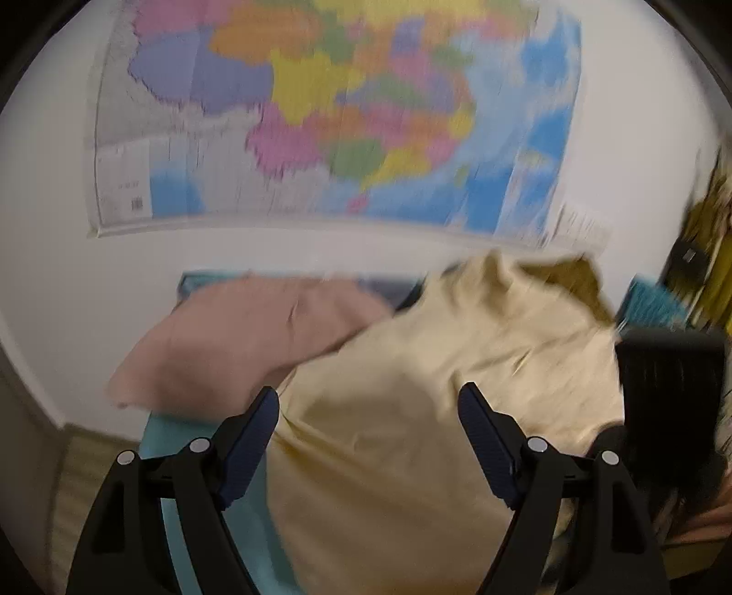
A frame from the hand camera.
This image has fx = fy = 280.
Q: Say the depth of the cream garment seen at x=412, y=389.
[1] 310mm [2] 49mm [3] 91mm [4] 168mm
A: [1] 310mm
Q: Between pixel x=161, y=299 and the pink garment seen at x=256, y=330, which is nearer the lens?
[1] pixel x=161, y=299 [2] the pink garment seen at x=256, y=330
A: [2] the pink garment seen at x=256, y=330
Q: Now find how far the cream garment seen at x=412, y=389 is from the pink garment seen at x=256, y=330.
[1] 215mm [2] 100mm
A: [1] 215mm
